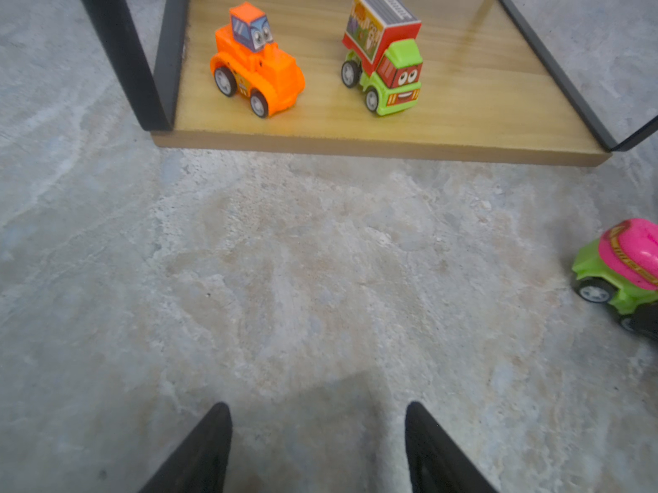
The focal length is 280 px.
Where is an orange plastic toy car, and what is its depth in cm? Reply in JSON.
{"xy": [254, 68], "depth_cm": 13.7}
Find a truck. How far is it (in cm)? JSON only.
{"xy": [381, 66], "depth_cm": 15.2}
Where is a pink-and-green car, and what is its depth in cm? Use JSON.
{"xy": [632, 268], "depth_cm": 12.7}
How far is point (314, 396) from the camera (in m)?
0.108
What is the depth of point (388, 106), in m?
0.159
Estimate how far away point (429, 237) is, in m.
0.150
